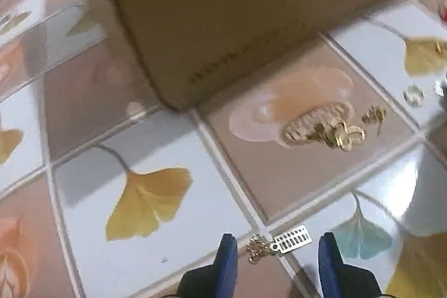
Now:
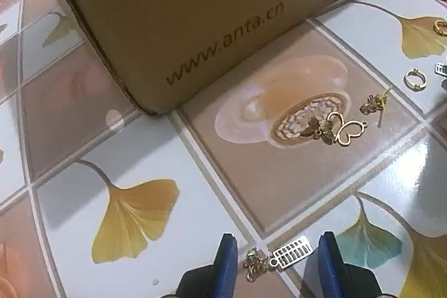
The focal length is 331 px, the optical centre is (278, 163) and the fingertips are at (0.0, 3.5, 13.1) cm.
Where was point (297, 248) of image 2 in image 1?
[296, 236]
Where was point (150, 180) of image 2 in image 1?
[166, 168]
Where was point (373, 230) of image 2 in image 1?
[367, 225]
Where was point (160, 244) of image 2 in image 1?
[171, 225]
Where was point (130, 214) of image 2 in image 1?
[144, 197]
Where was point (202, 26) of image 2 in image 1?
[225, 33]
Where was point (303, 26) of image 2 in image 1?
[316, 39]
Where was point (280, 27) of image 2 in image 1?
[295, 39]
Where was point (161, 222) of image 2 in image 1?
[173, 206]
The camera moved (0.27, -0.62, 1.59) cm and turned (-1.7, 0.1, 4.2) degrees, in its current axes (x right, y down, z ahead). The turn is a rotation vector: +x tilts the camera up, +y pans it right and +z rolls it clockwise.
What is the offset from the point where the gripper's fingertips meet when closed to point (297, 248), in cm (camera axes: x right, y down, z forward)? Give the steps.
Same point in image 1: (296, 236)
Lens distortion: small
Corrected for the turn = (296, 236) rotated by (1.7, -0.1, -4.2) degrees = (300, 224)
Parallax in y = 224 - 248 = -24 px
Pixels from centre = 224 - 163 = 61 px
Depth = (focal length × move down - pixels from centre × move ahead) / parallax = (331 × (-0.62) - 61 × 1.59) / (-24) = (-205.22 - 96.99) / (-24) = -302.21 / (-24) = 12.6 cm
Right of the camera = (x - centre x) × depth / focal length = (297 - 278) × 12.6 / 331 = 0.7 cm
Down from the camera = (y - centre y) × depth / focal length = (248 - 163) × 12.6 / 331 = 3.2 cm
Offset = (right, down, depth) - fingertips = (0.7, 3.2, 12.6) - (0.0, 3.5, 13.1) = (0.7, -0.3, -0.5) cm
Between the fingers? yes
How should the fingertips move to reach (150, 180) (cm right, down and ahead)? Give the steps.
Same point in image 1: (166, 168)
Lens distortion: too large to triangulate
Depth by eye ≈ 14.9 cm
Right of the camera ≈ -6.1 cm
Down from the camera ≈ 0.8 cm
Offset = (right, down, depth) - fingertips = (-6.1, 0.8, 14.9) - (0.0, 3.5, 13.1) = (-6.1, -2.7, 1.8) cm
Between the fingers? no
